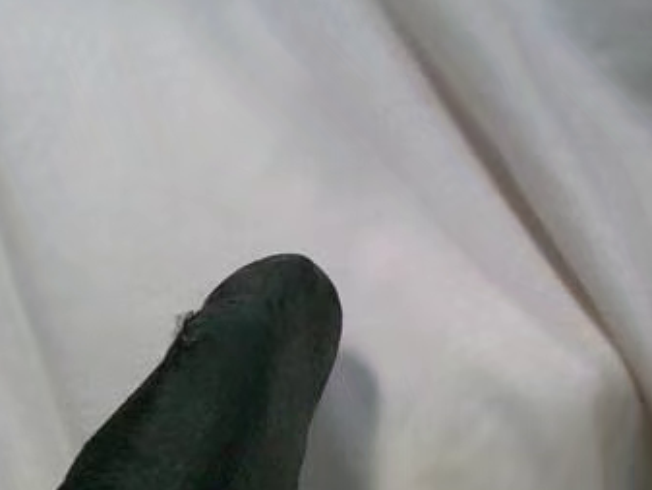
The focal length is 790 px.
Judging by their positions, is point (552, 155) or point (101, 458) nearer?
point (101, 458)

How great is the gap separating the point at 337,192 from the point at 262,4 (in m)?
0.04

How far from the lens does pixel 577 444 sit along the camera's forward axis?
11.8 centimetres

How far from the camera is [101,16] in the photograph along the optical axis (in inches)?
5.63

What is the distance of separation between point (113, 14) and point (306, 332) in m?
0.08

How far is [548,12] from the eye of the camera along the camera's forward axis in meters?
0.13

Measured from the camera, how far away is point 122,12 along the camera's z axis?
0.472 feet

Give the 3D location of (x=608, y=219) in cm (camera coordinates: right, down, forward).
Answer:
(4.9, -0.4, 12.9)

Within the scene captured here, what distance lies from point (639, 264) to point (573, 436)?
0.03 m

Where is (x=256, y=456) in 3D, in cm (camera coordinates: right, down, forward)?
(-0.6, 1.9, 7.1)

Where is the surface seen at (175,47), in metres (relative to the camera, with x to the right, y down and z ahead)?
(-0.026, -0.035, 0.143)

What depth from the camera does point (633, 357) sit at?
0.12 m

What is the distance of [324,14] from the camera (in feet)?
0.46

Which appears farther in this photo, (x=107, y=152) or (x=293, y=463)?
(x=107, y=152)

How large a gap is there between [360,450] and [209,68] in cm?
7.1

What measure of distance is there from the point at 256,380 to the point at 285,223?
64mm

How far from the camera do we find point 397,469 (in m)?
0.12

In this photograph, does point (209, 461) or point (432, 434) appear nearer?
point (209, 461)

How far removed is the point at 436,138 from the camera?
0.14m

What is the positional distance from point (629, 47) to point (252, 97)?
6.7cm

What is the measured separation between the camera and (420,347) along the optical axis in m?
0.13
